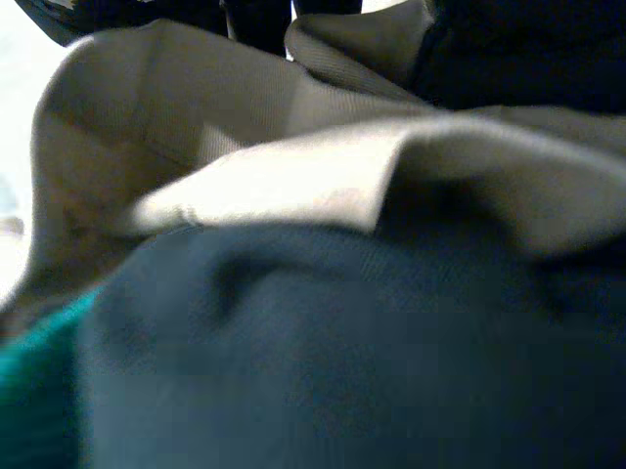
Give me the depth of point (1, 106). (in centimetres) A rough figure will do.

40cm

